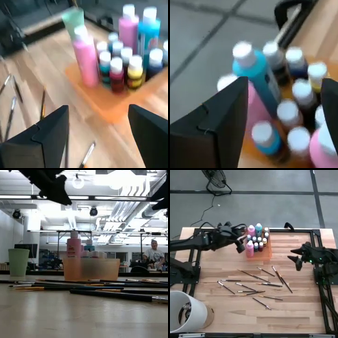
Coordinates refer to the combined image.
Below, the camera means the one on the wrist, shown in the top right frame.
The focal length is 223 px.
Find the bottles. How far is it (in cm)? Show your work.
Location: (281, 113)
Edges: (277, 118), (299, 110)
Size in pixels = sqrt((299 - 277)^2 + (118 - 110)^2) = 23 px
Actual size: about 2.9 cm
Depth = focal length * actual size / size in pixels = 223 * 2.9 / 23 = 28.1 cm
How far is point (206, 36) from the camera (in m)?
2.037
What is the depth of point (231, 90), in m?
0.090
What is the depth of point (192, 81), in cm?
170.6
